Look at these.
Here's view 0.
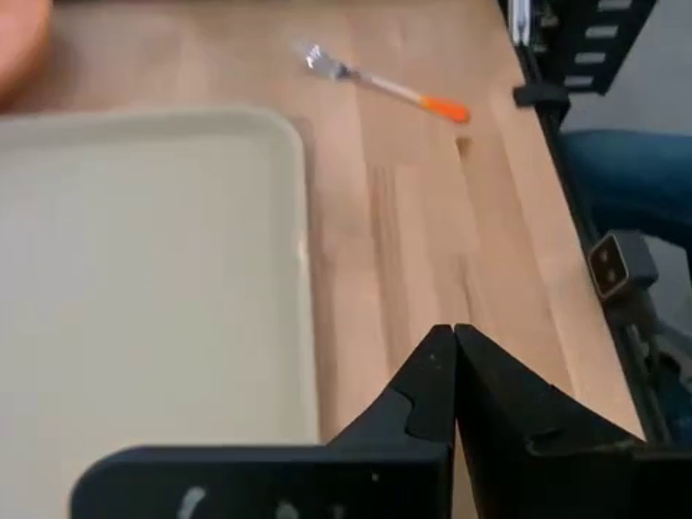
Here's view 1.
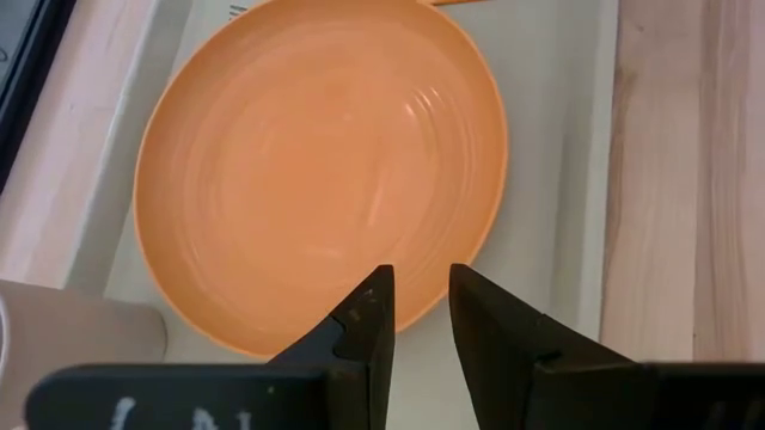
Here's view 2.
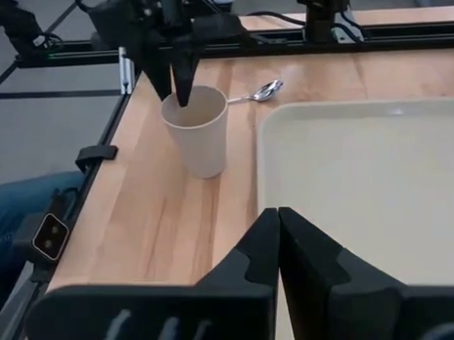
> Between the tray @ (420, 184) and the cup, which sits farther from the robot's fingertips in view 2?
The tray
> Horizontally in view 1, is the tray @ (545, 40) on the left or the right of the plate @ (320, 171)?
Right
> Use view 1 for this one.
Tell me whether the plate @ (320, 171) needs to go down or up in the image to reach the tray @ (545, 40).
Up
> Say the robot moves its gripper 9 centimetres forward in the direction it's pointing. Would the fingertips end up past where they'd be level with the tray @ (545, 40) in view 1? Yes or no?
No
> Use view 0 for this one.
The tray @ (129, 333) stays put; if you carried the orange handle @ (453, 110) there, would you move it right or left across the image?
Left
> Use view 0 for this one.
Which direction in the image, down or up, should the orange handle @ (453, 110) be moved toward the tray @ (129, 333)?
Down
